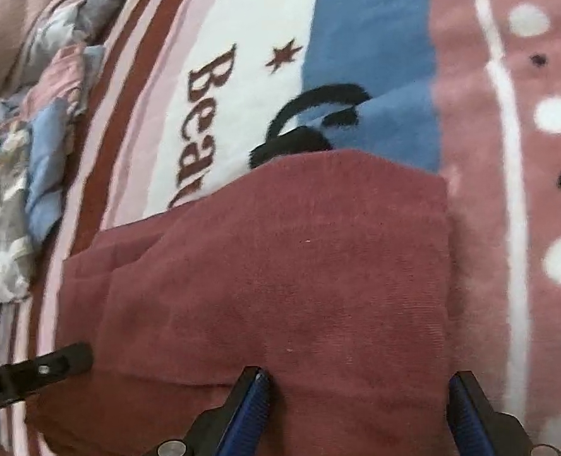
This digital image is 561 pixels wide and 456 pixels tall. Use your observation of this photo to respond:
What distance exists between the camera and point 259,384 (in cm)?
10.7

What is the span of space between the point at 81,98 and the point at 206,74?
0.343 meters

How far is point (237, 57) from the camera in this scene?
0.276 m

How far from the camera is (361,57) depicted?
0.645 ft

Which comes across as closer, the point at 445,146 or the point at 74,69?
the point at 445,146

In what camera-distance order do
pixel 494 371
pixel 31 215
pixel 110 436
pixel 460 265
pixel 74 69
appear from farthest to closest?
pixel 74 69
pixel 31 215
pixel 110 436
pixel 460 265
pixel 494 371

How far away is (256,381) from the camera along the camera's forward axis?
0.348ft

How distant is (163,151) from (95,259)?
0.325 ft

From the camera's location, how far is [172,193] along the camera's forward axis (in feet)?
0.877

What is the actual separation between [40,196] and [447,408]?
0.493 m

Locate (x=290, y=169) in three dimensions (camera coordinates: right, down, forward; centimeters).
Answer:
(0.3, -2.1, 14.0)

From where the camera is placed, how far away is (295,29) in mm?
245

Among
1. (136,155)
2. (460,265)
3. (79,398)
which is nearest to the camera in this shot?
(460,265)

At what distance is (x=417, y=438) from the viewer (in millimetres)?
92

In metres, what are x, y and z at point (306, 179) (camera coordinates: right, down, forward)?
(0.009, -0.017, 0.136)

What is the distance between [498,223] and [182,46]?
0.342 metres

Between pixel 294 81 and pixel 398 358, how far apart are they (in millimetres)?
179

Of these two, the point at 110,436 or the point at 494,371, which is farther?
the point at 110,436

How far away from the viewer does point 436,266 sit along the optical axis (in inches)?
4.23

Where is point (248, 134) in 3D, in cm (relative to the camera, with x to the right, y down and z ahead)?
(-2.1, -5.7, 23.4)

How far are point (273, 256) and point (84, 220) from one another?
1.020ft

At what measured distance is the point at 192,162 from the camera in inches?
10.42

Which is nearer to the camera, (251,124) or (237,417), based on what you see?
(237,417)
